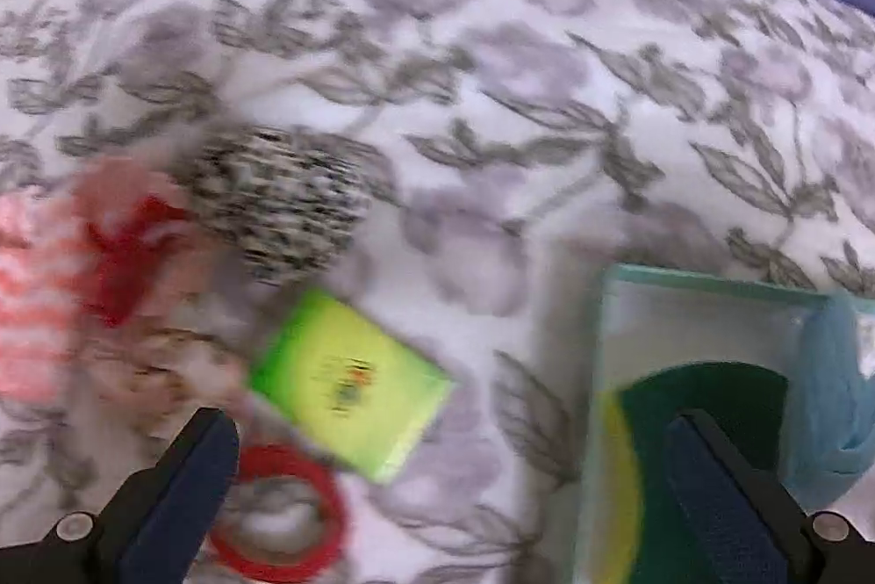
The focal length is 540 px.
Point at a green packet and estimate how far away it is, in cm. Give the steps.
Position in the image: (355, 391)
Edge pixels: (277, 336), (421, 436)
Apparent size = √((421 − 277)² + (436 − 336)²) = 175 px
True size ≈ 6.2 cm
Depth = focal length × true size / apparent size = 540 × 6.2 / 175 = 19.1 cm
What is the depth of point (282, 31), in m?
0.26
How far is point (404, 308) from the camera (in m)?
0.21
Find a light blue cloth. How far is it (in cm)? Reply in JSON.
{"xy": [837, 419], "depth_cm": 14.0}
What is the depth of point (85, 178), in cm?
18.7
